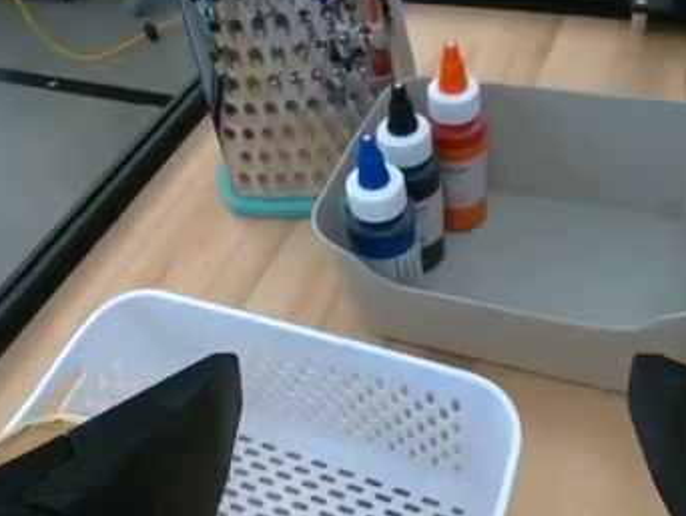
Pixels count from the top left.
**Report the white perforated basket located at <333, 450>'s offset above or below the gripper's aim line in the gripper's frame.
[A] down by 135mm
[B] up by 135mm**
[A]

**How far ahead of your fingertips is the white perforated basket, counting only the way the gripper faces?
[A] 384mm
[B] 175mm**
[B]

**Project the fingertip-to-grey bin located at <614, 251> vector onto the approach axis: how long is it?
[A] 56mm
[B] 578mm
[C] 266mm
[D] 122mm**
[C]

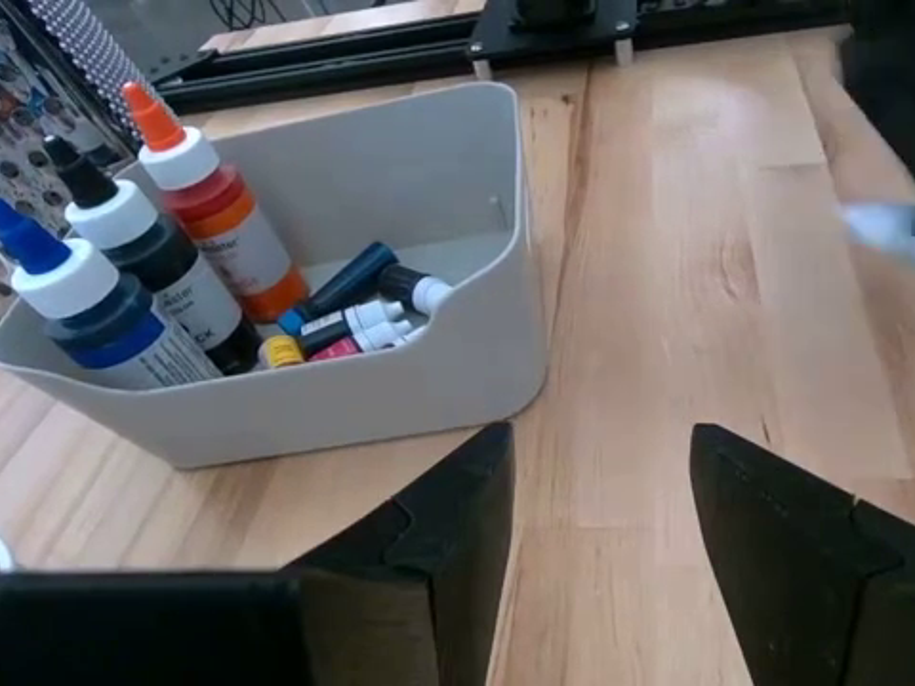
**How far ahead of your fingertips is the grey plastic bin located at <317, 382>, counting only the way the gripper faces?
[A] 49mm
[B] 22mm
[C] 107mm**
[C]

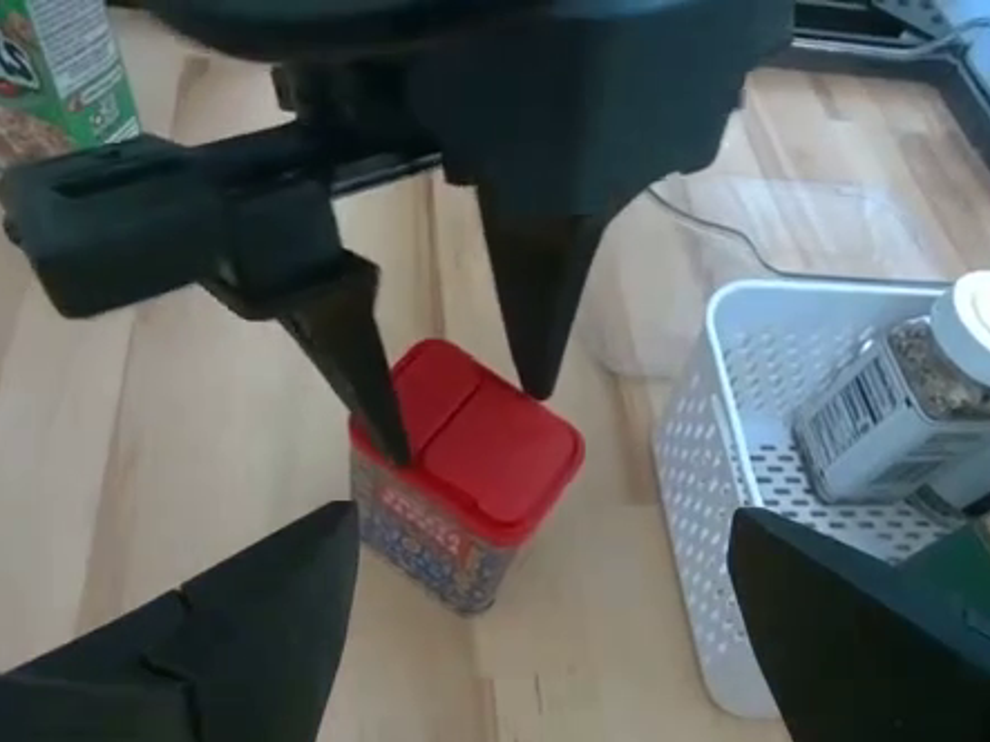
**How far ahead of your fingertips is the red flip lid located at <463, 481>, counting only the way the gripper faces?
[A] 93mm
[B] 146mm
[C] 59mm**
[A]

